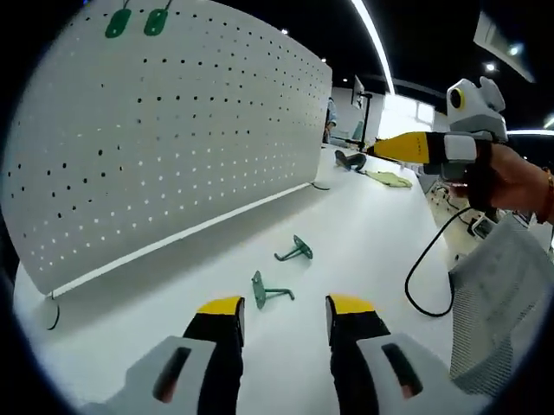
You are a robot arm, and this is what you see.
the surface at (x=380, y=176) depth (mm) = 802
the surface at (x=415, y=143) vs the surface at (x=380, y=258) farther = surface at (x=380, y=258)
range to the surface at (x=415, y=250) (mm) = 294
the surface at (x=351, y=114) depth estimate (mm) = 4678
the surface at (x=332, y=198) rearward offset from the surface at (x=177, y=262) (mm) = 267
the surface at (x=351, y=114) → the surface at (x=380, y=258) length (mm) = 5666
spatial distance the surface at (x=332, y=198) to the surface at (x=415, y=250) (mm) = 253
